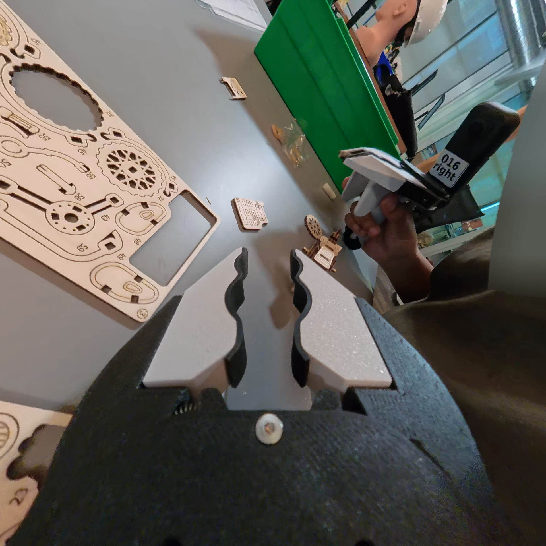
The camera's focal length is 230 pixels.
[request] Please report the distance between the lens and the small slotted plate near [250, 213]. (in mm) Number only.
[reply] 197
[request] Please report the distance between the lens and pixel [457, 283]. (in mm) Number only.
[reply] 279
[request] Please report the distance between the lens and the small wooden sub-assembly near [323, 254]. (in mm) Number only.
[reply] 196
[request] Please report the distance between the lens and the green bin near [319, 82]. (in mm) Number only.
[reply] 320
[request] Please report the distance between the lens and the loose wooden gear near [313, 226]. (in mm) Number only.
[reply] 279
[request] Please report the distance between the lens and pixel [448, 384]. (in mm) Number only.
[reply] 207
